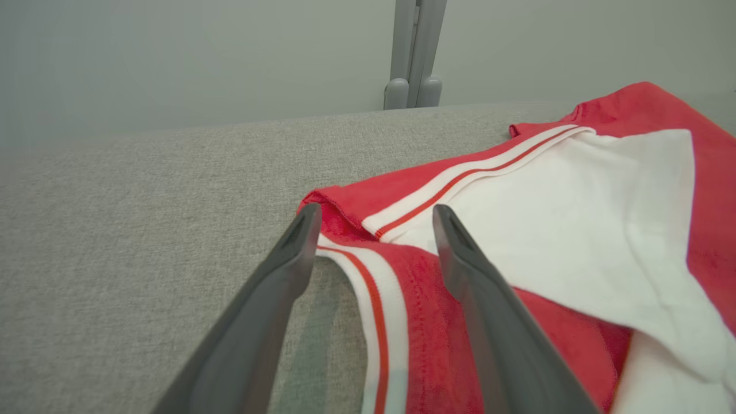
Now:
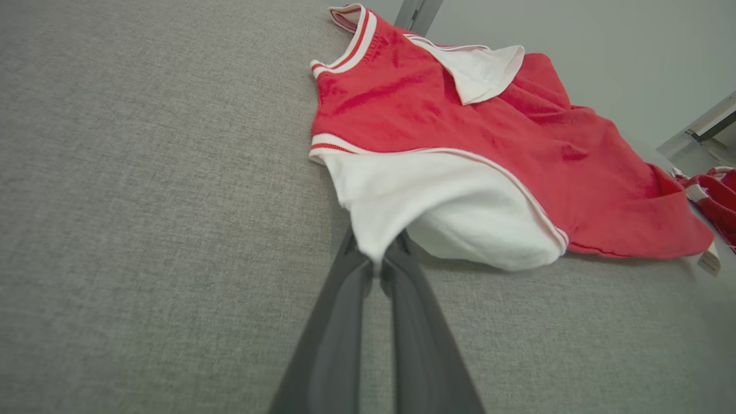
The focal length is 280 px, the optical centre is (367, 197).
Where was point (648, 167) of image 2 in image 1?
out of view
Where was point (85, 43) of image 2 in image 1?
out of view
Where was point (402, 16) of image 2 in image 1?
[411, 42]
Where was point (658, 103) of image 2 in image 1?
out of view
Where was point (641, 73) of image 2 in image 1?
out of view
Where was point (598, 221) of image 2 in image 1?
out of view
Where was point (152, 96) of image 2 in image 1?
out of view
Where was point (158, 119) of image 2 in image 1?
out of view
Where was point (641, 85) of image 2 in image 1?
out of view
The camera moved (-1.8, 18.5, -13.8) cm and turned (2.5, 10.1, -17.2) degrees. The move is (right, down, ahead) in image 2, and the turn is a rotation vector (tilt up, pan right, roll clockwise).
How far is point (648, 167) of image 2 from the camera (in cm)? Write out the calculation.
Match in image 1: out of view, so can't triangulate
Depth by eye ~ 25.7 cm
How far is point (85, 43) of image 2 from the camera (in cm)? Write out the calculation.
Match in image 1: out of view, so can't triangulate
Depth by eye ~ 14.9 cm
